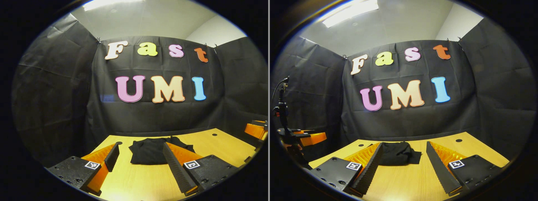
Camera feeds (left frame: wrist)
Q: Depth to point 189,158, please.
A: About 6.7 cm
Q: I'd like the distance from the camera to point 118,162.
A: About 35.5 cm
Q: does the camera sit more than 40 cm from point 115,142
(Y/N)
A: Y
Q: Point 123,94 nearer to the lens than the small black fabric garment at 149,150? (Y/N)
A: N
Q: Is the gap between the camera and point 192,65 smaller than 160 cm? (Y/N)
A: Y
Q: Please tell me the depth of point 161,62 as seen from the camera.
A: About 81.7 cm
